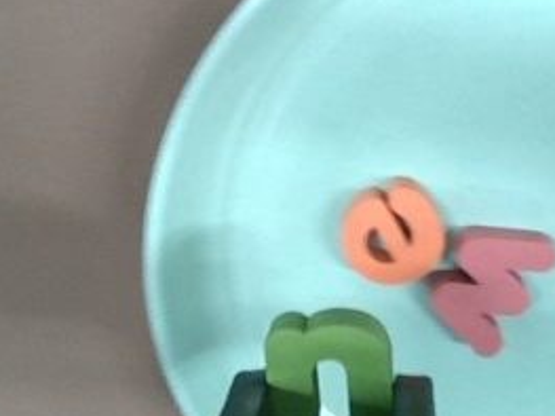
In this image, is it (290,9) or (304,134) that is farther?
(304,134)

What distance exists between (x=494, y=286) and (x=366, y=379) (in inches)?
2.77

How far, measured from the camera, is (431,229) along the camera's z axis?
0.201 m

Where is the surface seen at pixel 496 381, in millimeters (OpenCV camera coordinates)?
(61, 47, 224)

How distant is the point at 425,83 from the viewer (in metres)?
0.192

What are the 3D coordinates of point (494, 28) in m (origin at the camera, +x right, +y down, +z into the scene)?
(0.051, -0.042, 0.185)

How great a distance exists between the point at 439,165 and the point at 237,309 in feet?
0.206

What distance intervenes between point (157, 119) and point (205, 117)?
2.8 cm

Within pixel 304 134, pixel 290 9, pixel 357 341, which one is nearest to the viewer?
pixel 357 341

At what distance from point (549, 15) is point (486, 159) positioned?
39 millimetres

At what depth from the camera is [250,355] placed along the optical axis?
0.218m

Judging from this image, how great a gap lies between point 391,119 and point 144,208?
6.8 cm

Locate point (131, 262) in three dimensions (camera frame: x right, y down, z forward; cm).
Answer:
(-3.7, 1.4, 22.4)

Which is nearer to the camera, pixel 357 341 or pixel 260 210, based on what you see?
pixel 357 341

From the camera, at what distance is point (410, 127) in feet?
0.647

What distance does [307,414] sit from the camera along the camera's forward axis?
0.155 metres

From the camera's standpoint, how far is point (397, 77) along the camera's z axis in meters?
0.192

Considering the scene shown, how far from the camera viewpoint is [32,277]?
0.227m

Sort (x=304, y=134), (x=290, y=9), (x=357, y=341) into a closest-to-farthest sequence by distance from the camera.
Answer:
(x=357, y=341) → (x=290, y=9) → (x=304, y=134)

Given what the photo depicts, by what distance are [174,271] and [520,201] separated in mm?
87

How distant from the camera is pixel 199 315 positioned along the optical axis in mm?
207

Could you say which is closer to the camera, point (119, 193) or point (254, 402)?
point (254, 402)

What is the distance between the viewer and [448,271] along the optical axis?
21.2cm
